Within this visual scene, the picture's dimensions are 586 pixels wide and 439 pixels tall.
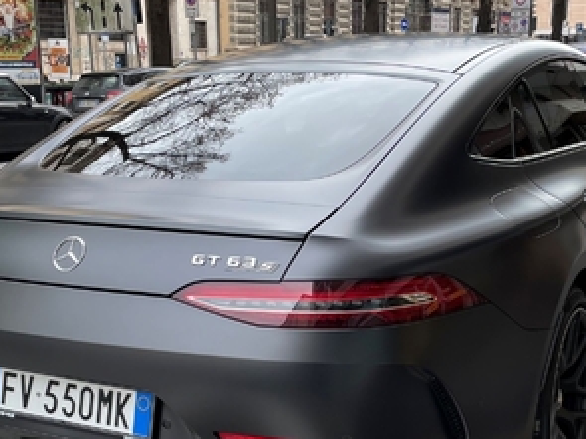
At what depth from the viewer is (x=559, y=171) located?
11.3 ft

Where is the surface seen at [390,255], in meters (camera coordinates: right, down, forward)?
(0.24, 0.09, 2.45)

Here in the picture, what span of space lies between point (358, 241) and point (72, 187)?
98cm

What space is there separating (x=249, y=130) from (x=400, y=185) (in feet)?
2.16

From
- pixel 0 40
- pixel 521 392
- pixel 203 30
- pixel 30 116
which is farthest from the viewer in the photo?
pixel 203 30

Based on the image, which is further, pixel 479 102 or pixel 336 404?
pixel 479 102

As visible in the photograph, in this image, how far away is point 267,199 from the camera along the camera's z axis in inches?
104

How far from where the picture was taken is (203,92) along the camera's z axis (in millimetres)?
3513

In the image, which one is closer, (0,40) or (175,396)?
(175,396)

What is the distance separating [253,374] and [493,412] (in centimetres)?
75

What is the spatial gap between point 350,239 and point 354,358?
303mm

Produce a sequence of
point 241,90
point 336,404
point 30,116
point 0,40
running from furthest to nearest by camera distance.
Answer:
point 0,40, point 30,116, point 241,90, point 336,404

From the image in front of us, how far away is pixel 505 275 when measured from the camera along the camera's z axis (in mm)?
2752

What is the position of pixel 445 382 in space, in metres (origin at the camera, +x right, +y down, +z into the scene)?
(0.39, 0.42, 2.49)

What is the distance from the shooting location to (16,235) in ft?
9.12

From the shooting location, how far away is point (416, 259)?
8.15ft

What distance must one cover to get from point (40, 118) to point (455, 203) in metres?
15.9

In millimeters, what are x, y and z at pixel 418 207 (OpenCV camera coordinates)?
(339, -32, 2653)

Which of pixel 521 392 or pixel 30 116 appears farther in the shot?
pixel 30 116

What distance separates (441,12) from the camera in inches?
1141

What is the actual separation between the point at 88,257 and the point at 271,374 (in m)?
0.62

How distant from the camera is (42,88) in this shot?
23876 millimetres
